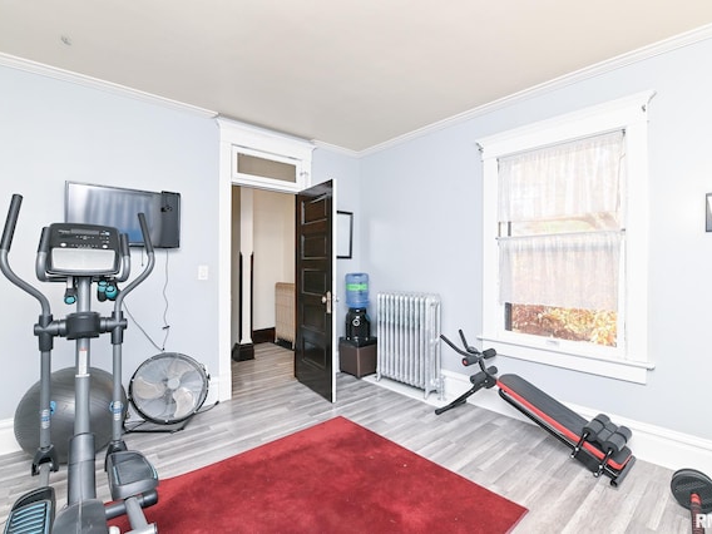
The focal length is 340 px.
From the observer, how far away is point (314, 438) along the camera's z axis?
8.86 ft

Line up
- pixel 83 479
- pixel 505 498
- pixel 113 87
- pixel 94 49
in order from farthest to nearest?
pixel 113 87, pixel 94 49, pixel 505 498, pixel 83 479

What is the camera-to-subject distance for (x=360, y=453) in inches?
97.6

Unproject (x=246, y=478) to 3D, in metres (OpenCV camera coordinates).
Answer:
(-0.69, 1.34, 2.18)

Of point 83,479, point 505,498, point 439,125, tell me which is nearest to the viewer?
point 83,479

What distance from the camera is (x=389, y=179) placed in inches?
168

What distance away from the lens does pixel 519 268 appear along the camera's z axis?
306 centimetres

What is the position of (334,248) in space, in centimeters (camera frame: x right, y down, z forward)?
(-22, -18, 340)

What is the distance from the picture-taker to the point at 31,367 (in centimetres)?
255

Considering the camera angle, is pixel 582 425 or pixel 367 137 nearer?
pixel 582 425

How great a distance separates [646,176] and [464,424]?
233cm

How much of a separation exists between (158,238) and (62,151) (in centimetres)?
93

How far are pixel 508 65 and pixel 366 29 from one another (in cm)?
115

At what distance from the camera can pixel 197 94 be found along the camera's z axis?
300 centimetres

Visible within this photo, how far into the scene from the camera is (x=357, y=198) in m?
4.72

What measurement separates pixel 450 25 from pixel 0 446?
4202mm

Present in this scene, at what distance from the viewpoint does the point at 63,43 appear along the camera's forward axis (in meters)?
2.30

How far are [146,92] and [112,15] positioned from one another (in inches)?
38.1

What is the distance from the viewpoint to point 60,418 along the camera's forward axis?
2.23 meters

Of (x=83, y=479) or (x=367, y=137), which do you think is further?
(x=367, y=137)

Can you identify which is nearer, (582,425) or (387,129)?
(582,425)

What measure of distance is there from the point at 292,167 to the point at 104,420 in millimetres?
2953

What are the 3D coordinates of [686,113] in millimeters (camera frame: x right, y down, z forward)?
(2171, -1009, 2270)
